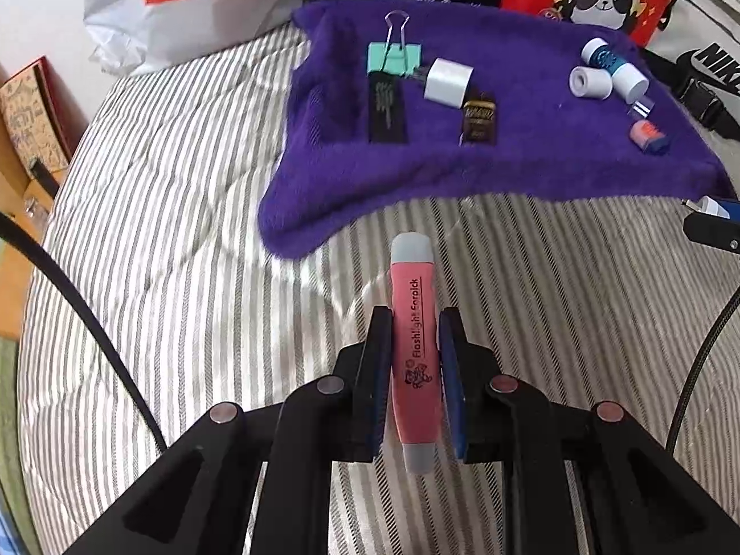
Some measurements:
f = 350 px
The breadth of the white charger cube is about 0.03 meters.
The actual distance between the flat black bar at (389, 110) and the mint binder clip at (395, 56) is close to 0.07 meters.
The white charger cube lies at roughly 0.23 meters from the camera.
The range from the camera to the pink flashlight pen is 0.11 meters.
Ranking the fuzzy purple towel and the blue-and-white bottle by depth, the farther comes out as the blue-and-white bottle.
